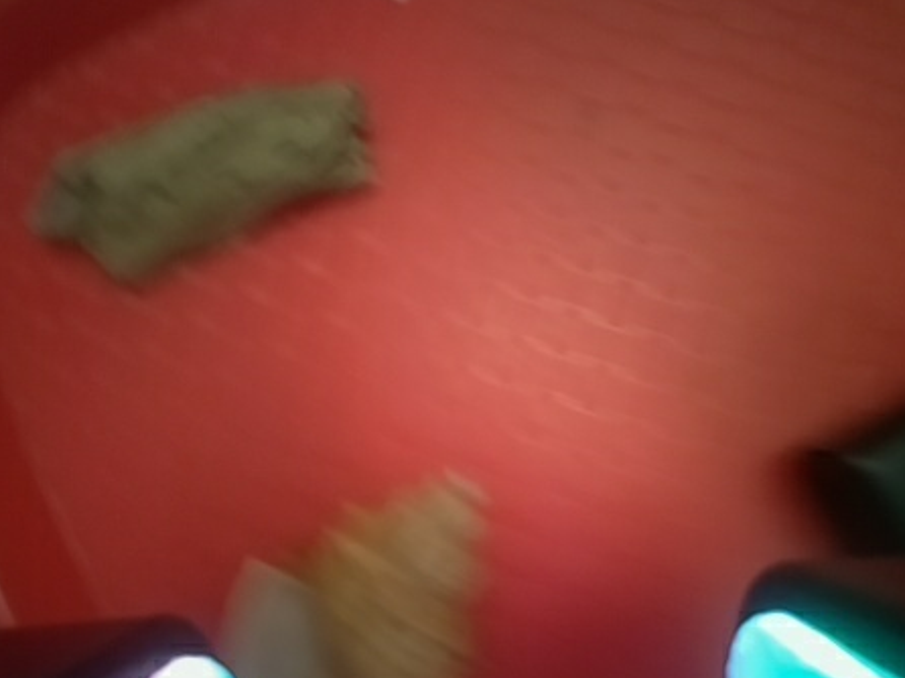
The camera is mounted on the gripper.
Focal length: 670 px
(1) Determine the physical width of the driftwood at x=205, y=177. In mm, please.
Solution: 24 millimetres.
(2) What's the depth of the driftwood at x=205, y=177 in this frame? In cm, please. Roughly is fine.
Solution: 12 centimetres.
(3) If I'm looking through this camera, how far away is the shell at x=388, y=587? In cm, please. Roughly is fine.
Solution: 10 centimetres.
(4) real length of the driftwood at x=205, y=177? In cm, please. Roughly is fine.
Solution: 7 centimetres.
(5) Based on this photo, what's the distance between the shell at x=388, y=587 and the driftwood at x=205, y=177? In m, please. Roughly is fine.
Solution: 0.08 metres.
